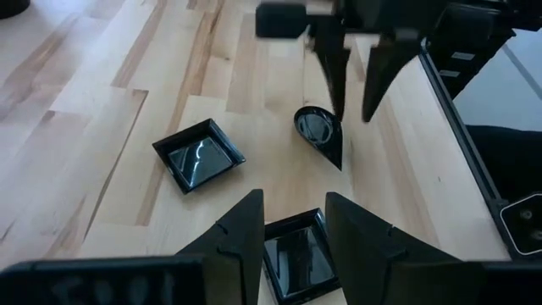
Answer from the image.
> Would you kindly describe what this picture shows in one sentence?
The picture shows two square black dishes and a teardrop-shaped black dish on a wooden surface, with dark gripper fingers at the bottom and another dark gripper at the top.
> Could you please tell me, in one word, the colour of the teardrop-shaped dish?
Black
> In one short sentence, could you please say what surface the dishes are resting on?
The dishes are resting on a light wooden tabletop.
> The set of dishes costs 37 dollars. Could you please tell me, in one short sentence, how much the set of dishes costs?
The set of dishes costs 37 dollars.
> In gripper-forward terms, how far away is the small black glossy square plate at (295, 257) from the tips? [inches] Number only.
3.2
